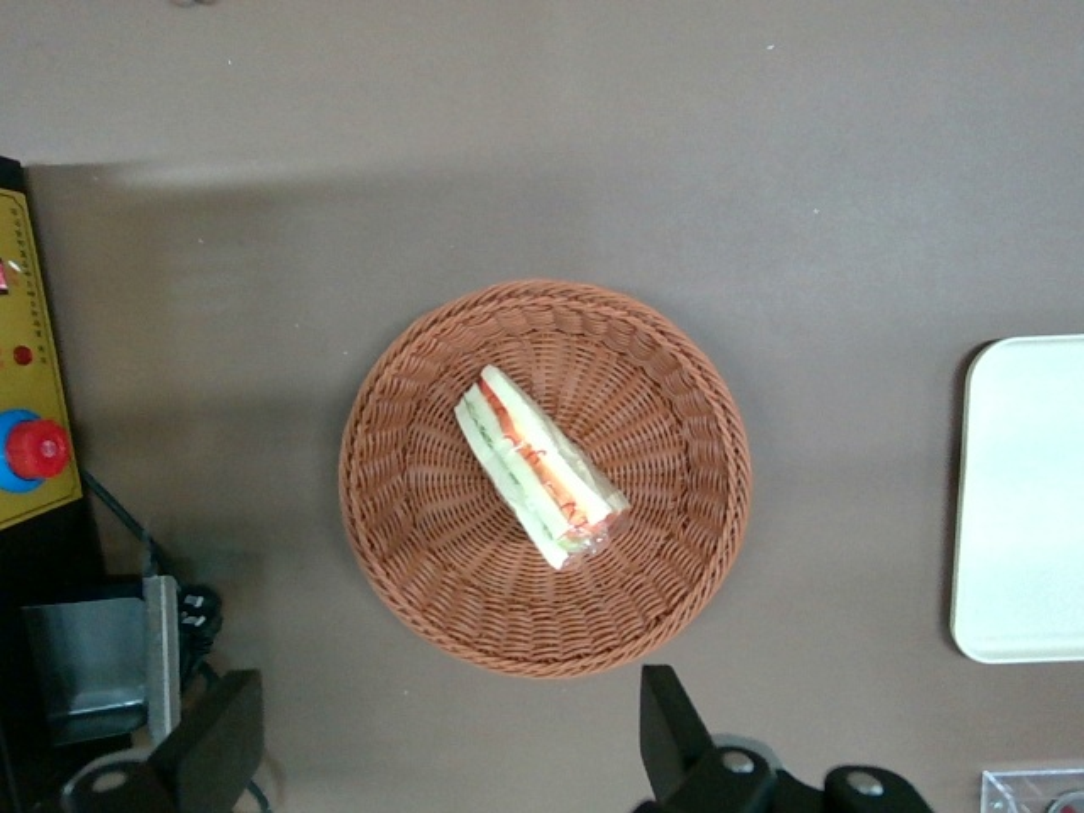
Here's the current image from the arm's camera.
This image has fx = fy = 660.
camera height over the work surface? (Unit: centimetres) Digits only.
50.8
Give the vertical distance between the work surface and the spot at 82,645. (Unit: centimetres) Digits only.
4.8
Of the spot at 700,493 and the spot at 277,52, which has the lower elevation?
spot at 277,52
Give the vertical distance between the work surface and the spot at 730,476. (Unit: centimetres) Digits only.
5.8
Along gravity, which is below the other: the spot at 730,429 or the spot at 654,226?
spot at 654,226
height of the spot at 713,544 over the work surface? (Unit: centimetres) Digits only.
5.1
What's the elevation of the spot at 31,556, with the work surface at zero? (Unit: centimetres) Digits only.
6.2
